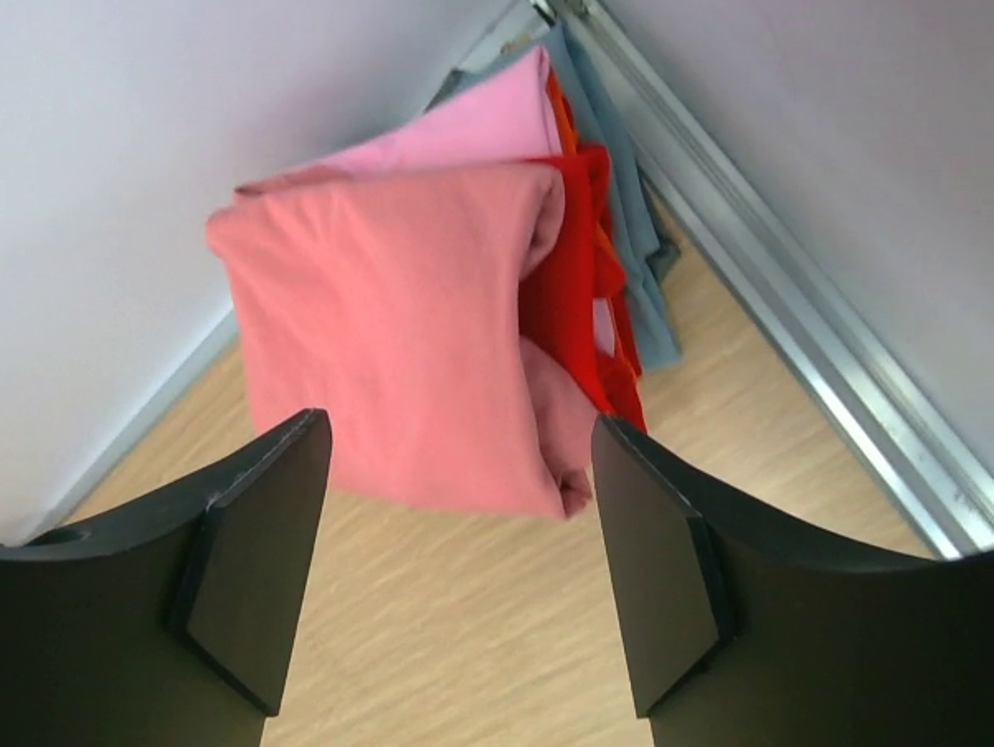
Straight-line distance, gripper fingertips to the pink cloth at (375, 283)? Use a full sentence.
Distance from the claw tips to the pink cloth at (375, 283) is estimated at 21.4 centimetres.

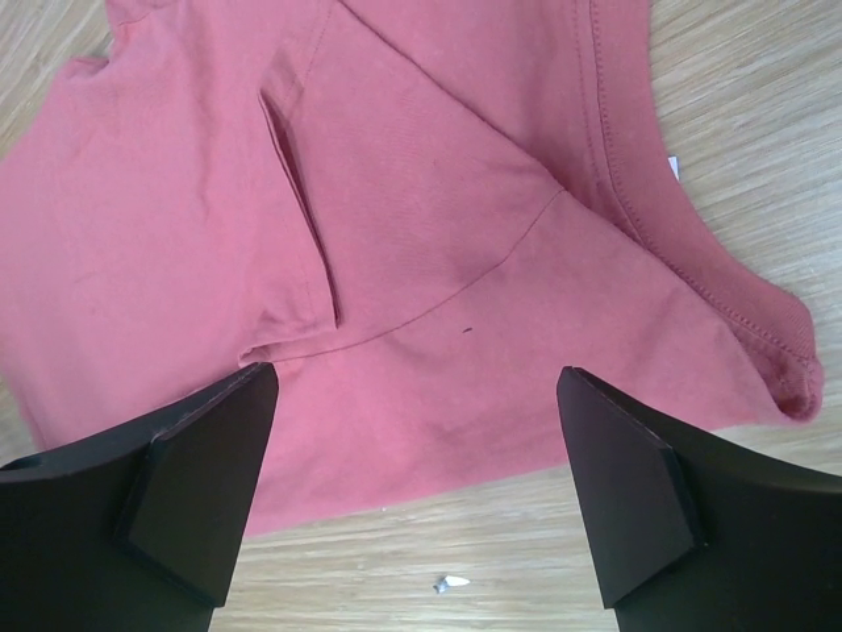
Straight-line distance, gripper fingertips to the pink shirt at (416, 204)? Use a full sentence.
Distance from the claw tips to the pink shirt at (416, 204) is estimated at 13.7 centimetres.

